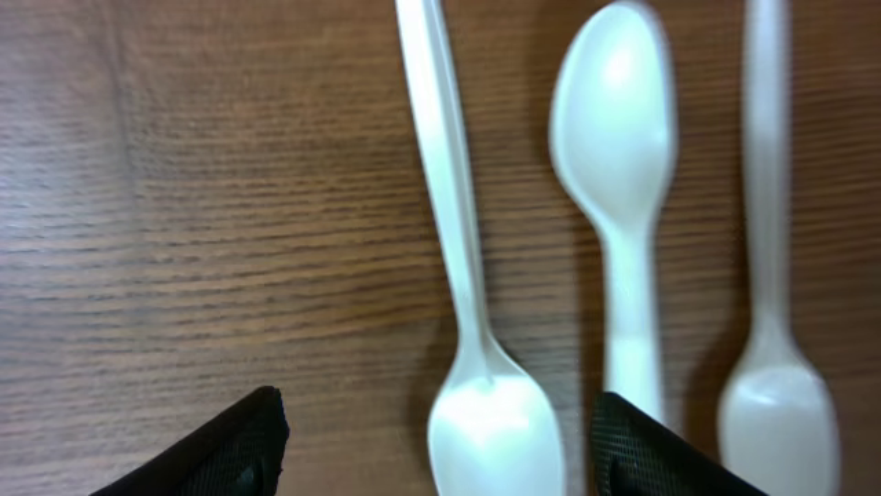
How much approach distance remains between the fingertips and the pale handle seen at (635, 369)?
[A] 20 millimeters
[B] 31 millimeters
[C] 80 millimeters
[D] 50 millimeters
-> B
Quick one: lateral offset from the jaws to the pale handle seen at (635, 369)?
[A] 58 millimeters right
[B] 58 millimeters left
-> A
